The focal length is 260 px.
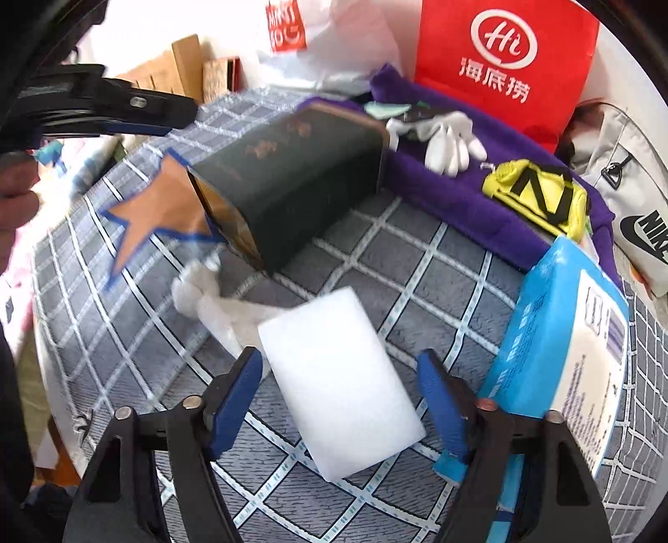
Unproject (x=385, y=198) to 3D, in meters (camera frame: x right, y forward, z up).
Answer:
(0.037, 0.196, 0.069)

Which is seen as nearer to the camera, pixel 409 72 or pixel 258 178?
pixel 258 178

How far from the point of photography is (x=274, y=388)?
12.9cm

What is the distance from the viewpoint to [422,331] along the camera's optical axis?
0.146m

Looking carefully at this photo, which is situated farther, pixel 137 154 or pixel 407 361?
pixel 137 154

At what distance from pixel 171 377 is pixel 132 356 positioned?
4.1 cm

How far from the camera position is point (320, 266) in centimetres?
16.7

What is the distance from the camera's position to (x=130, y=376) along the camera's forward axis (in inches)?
4.89

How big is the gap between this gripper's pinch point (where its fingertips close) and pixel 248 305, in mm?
60

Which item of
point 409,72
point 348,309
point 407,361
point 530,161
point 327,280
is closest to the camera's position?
point 348,309

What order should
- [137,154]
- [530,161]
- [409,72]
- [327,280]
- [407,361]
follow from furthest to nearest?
1. [409,72]
2. [137,154]
3. [530,161]
4. [327,280]
5. [407,361]

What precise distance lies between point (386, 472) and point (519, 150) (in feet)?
1.195

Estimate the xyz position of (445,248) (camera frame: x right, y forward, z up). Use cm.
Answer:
(7.7, 17.5, 2.6)

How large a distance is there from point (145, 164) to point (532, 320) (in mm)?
409

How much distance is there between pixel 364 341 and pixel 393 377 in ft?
0.066

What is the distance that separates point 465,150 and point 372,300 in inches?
7.29

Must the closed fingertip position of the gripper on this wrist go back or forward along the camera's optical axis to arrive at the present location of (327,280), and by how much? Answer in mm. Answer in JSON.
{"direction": "forward", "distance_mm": 32}

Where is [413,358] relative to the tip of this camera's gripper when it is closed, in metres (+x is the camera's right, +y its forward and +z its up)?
(0.041, 0.010, -0.006)

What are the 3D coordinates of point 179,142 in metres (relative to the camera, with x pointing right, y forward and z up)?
(-0.210, 0.252, 0.187)

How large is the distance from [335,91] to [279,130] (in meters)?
0.241

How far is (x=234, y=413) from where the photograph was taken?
0.251 feet

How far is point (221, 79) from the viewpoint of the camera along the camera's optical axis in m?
0.518

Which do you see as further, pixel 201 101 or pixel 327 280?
pixel 201 101

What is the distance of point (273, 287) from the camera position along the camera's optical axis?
0.159 meters

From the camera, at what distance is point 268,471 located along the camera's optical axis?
10.6 cm

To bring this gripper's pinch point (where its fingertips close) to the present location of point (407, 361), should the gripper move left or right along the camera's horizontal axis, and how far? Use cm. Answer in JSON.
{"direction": "right", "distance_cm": 3.8}

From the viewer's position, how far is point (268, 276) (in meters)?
0.161
